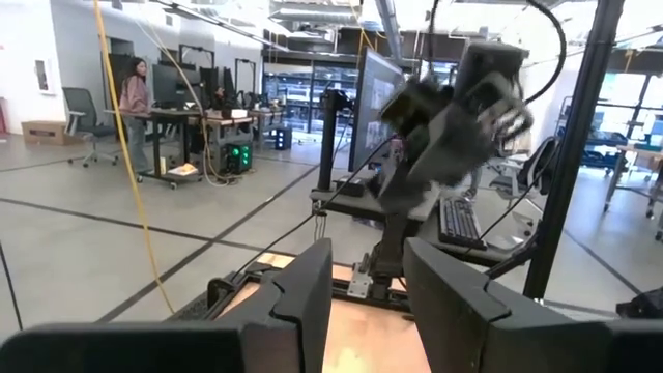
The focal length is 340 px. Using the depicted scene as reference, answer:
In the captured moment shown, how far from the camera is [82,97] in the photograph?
4.999m

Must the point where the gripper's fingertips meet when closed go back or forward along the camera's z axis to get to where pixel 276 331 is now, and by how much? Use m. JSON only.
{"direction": "back", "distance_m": 0.064}

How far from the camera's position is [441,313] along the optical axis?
0.076 meters

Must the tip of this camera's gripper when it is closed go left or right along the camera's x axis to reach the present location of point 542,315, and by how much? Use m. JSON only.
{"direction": "right", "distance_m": 0.027}

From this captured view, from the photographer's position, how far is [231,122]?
5.056m

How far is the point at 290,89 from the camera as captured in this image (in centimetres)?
602.8

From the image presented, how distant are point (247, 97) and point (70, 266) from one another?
12.801 ft

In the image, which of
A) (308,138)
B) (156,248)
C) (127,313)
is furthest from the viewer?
(308,138)

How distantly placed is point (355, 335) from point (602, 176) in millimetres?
6476

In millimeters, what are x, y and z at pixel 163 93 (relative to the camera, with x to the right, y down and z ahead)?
(-2351, -1325, 4581)

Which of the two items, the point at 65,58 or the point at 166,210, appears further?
the point at 65,58

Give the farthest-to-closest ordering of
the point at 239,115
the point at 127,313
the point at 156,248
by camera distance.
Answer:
the point at 239,115
the point at 156,248
the point at 127,313

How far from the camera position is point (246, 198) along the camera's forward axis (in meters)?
4.344

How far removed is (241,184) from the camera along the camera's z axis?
4.866m

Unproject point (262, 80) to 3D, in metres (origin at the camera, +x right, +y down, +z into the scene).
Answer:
(-1.286, -1.973, 6.014)

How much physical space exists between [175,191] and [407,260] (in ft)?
15.611

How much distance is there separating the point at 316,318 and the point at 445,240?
1.151 meters

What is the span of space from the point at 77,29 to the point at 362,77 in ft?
21.028

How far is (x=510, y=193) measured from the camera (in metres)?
3.725

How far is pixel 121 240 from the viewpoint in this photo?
297.1 cm

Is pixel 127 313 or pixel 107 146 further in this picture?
pixel 107 146

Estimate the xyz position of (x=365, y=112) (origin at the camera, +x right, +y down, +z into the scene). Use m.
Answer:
(0.111, -0.278, 1.200)

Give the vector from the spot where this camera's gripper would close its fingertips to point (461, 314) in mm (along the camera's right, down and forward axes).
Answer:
(15, 6, -43)

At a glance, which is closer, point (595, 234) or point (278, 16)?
point (595, 234)

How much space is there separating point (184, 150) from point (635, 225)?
20.330 ft

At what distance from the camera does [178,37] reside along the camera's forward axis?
5.738 m

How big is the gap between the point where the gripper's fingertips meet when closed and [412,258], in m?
0.020
